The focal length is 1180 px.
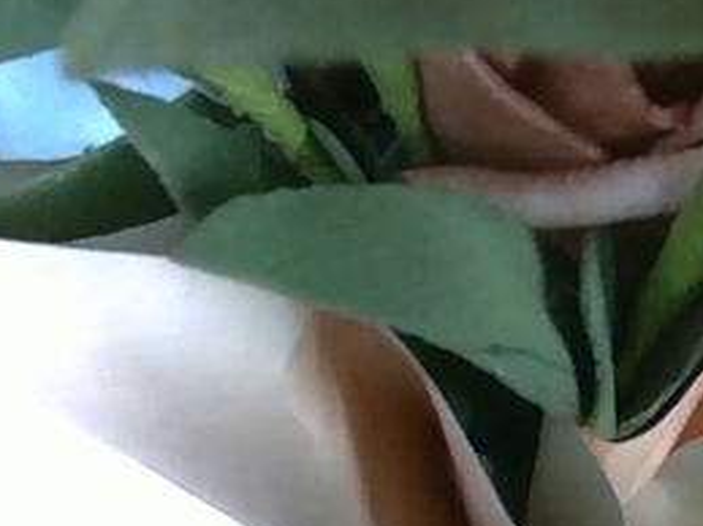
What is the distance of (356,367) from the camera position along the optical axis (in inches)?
3.88

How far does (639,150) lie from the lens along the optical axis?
0.084 meters

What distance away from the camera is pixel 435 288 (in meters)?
0.083

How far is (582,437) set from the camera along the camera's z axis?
0.090m

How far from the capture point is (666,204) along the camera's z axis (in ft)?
0.277
